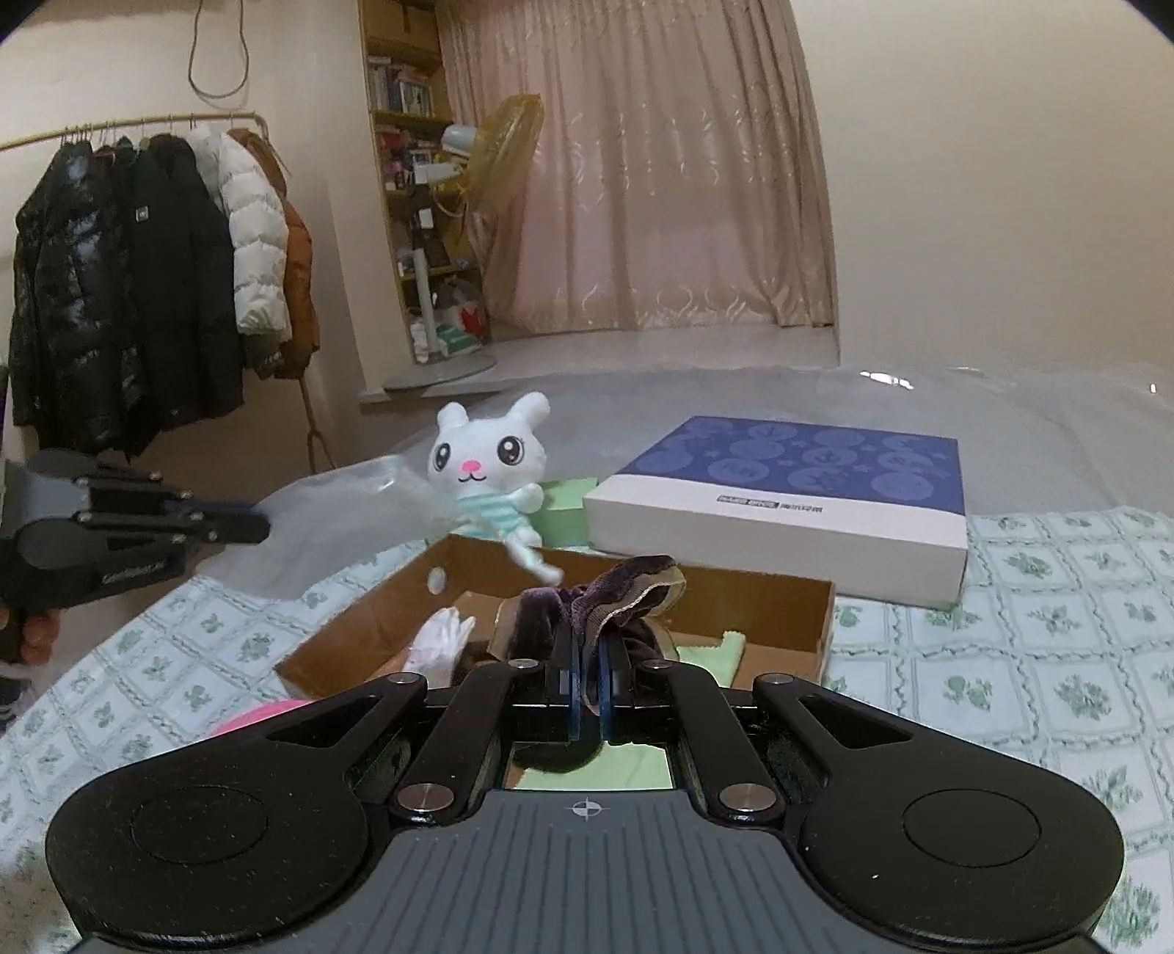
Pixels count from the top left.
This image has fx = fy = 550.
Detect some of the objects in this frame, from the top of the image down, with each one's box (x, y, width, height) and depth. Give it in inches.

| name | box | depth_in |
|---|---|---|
| pink curtain | [437, 0, 399, 333] | 68.2 |
| electric fan | [384, 94, 160, 298] | 56.5 |
| white puffer jacket | [186, 124, 105, 218] | 34.1 |
| black jacket | [135, 134, 109, 284] | 33.6 |
| black jacket | [98, 140, 102, 289] | 29.1 |
| white plush toy | [428, 392, 134, 193] | 20.5 |
| blue and white box | [584, 417, 383, 191] | 16.5 |
| light green box | [529, 478, 70, 70] | 22.1 |
| brown cardboard box | [276, 536, 558, 162] | 14.5 |
| light green cloth | [517, 632, 228, 159] | 12.0 |

